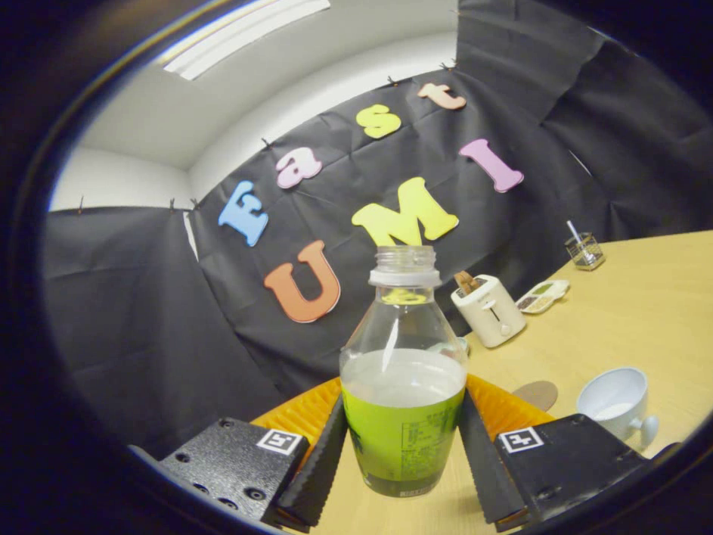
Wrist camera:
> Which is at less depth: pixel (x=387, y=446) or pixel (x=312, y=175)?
Pixel (x=387, y=446).
